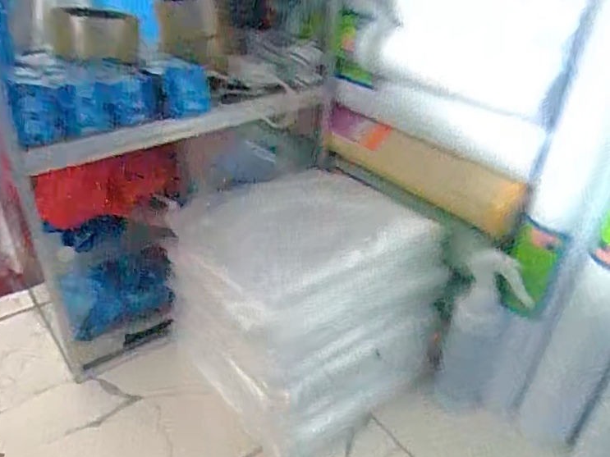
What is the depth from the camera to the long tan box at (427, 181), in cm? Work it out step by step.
Opposite edges: (328, 128), (517, 214)
True size parallel to the image plane ≈ 26.8 cm
Apparent size = √((517 − 328)² + (214 − 128)²) = 208 px
Focal length ≈ 530 px
Depth = focal length × true size / apparent size = 530 × 26.8 / 208 = 68.3 cm
